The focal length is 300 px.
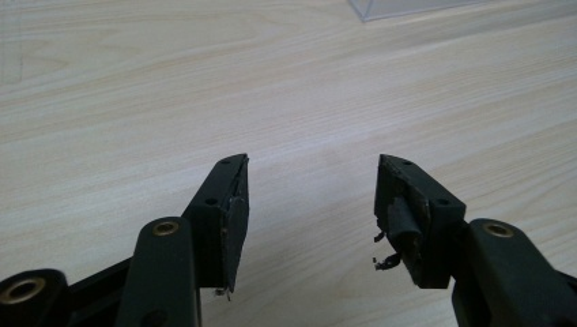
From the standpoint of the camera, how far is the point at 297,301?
0.406 feet

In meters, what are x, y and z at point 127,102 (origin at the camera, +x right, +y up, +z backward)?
(-0.090, 0.034, -0.163)

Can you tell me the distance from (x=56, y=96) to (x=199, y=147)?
86 millimetres

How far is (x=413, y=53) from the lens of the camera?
205mm

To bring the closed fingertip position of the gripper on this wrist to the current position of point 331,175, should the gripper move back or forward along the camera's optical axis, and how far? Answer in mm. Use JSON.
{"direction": "forward", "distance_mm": 40}

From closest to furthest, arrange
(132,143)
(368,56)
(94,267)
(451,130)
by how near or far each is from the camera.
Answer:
1. (94,267)
2. (132,143)
3. (451,130)
4. (368,56)

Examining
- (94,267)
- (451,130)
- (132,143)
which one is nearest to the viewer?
(94,267)

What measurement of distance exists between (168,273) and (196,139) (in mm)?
110

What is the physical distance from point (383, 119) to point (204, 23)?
0.439 ft

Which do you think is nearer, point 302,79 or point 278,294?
point 278,294

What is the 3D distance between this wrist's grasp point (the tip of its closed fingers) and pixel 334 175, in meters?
0.043

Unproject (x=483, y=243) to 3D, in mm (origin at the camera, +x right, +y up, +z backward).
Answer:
(42, -17, -63)

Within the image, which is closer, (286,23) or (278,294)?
(278,294)

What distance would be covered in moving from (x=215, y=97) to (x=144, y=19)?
8.3 cm

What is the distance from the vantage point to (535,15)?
9.51 inches

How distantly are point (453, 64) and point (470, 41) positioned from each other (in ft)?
0.107

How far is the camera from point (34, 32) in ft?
0.594

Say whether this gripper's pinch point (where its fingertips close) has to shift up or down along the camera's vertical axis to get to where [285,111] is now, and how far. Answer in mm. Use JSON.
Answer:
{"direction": "up", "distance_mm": 38}

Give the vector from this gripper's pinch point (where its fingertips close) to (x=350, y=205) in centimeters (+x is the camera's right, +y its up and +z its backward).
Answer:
(2.1, -1.3, -3.3)

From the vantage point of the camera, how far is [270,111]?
0.169 metres

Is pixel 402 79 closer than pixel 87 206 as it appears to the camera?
No

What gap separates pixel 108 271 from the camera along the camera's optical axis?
6.5 cm

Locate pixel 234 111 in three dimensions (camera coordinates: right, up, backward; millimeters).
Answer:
(-30, 30, -167)

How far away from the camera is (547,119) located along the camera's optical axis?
188 millimetres

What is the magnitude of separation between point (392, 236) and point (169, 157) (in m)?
0.115

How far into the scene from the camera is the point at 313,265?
13.1 centimetres

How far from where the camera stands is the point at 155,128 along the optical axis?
0.157 metres
